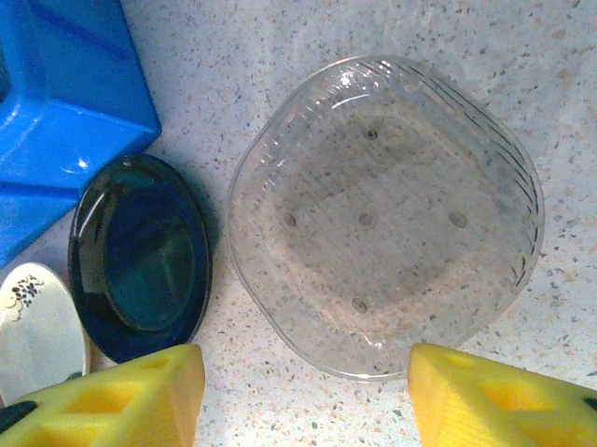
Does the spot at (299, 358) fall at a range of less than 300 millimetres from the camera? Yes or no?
yes
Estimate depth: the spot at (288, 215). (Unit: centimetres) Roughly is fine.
It's roughly 22 centimetres from the lens.
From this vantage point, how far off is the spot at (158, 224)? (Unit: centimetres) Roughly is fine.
Roughly 26 centimetres from the viewpoint.
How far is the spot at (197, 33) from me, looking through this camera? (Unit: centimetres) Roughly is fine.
Depth: 25 centimetres.
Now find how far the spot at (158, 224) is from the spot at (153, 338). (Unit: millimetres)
They're about 80 millimetres apart.
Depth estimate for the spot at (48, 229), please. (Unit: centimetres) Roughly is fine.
Its depth is about 34 centimetres.
